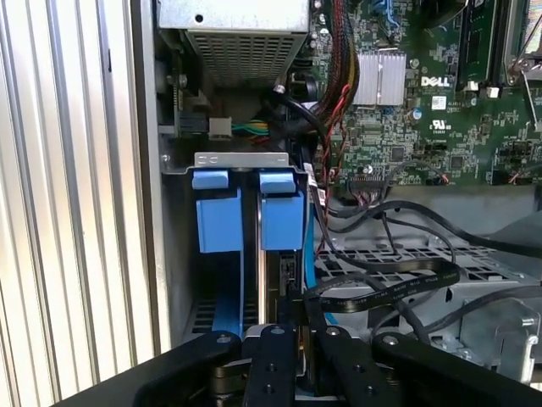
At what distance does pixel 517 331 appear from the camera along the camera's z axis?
0.193m

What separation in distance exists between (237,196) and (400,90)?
20.3 centimetres

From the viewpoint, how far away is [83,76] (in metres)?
0.289

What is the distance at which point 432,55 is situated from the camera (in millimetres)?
288

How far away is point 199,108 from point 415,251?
0.780 feet

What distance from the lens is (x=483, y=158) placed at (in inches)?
12.28

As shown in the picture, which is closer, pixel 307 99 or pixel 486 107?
pixel 307 99

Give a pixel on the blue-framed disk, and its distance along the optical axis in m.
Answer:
(281,219), 0.164 m

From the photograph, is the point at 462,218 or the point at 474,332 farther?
the point at 462,218

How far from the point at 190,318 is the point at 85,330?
0.166 metres

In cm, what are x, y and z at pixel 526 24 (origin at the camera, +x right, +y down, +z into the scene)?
(22.3, -16.0, 29.0)

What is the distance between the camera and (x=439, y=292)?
0.793 ft

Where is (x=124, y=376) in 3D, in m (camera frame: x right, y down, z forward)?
(-0.036, 0.041, 0.081)

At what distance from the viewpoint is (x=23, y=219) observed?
0.304 metres

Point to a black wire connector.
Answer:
(292, 292)

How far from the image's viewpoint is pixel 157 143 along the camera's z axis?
141mm

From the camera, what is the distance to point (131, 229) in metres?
0.316

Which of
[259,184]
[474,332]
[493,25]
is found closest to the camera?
[259,184]

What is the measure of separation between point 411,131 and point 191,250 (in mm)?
216
